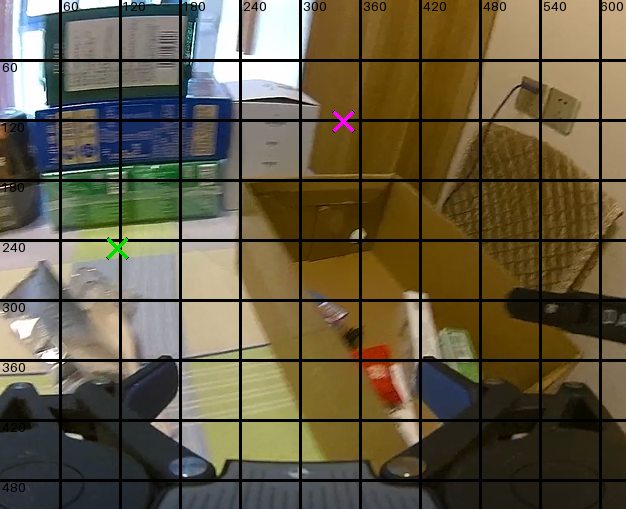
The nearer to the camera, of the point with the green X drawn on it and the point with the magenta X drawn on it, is the point with the green X drawn on it.
